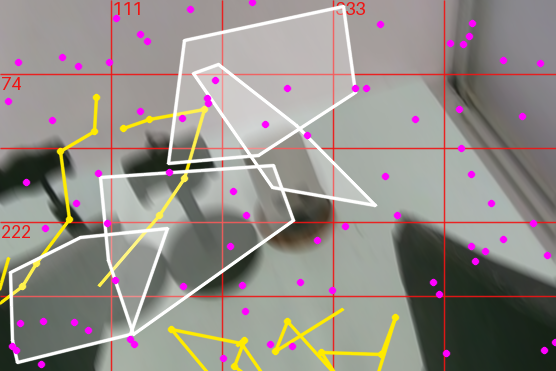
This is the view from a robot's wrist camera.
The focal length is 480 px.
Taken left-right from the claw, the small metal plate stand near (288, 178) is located 3.0 cm to the right.
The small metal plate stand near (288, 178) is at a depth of 51.5 cm.
